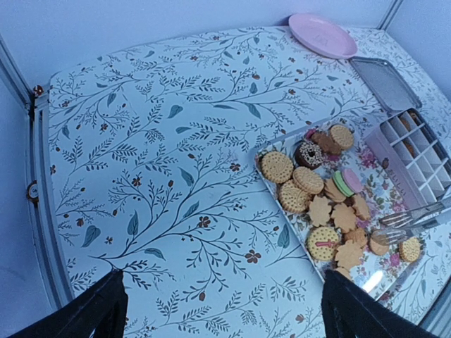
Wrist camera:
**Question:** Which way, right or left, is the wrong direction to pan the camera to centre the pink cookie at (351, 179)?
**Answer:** left

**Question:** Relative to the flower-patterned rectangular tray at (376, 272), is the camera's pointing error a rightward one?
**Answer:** no

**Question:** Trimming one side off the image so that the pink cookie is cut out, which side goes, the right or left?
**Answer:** right

